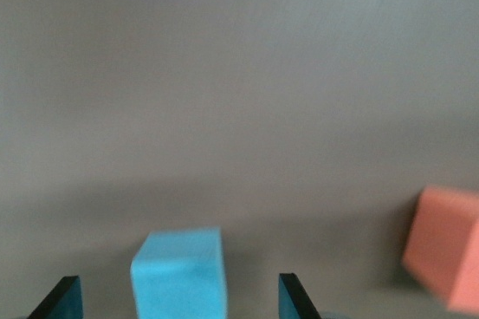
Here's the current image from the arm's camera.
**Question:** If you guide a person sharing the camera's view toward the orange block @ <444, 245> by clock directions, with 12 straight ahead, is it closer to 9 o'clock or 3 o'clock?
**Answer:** 3 o'clock

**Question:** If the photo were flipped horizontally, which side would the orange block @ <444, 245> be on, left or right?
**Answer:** Left

